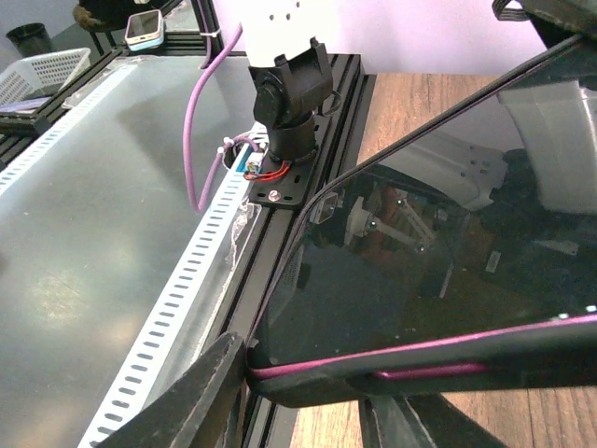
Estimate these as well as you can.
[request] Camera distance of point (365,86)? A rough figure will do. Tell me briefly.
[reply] About 63 cm.
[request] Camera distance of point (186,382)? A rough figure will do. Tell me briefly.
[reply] About 7 cm.
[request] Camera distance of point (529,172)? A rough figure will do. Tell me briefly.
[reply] About 6 cm.
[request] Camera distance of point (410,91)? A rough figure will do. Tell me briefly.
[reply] About 59 cm.
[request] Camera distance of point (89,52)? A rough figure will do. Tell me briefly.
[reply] About 111 cm.
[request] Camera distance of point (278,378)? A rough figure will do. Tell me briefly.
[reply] About 8 cm.
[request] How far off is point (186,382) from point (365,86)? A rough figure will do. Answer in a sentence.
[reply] I get 64 cm.
